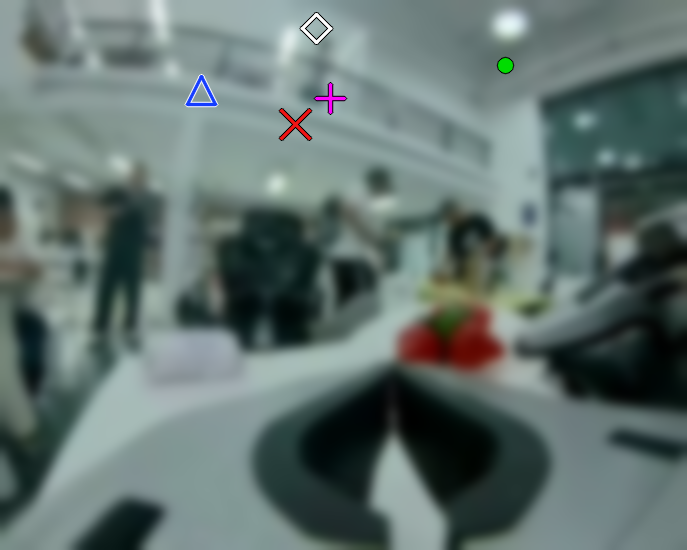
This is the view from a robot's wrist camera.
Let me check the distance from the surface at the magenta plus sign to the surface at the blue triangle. 188cm
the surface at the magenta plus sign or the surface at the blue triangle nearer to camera The surface at the blue triangle
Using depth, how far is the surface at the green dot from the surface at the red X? 505cm
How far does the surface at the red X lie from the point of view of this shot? 272cm
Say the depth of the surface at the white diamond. 352cm
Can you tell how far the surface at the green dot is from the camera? 344cm
